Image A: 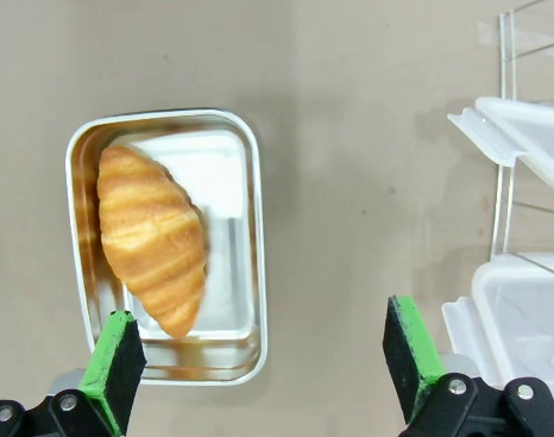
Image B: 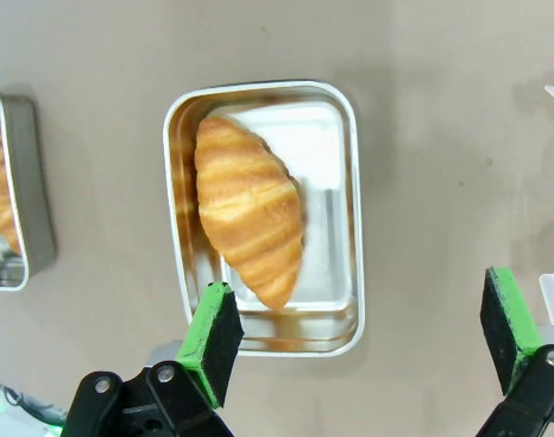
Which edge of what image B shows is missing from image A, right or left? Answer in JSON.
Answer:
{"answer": "left"}
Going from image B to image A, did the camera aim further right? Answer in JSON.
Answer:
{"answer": "yes"}
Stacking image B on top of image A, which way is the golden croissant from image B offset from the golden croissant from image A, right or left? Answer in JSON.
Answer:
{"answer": "right"}
